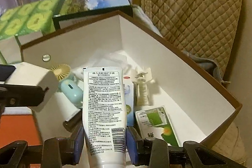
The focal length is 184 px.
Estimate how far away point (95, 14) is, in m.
0.42
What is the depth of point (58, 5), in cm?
46.9
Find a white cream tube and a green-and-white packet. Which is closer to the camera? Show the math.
White cream tube: at (103, 111), depth ≈ 15.1 cm
Green-and-white packet: at (157, 123), depth ≈ 28.7 cm
Comparison: 15.1 < 28.7
Closer to the camera: white cream tube
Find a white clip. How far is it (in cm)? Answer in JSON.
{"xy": [143, 86], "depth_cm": 34.3}
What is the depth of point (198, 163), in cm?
6.5
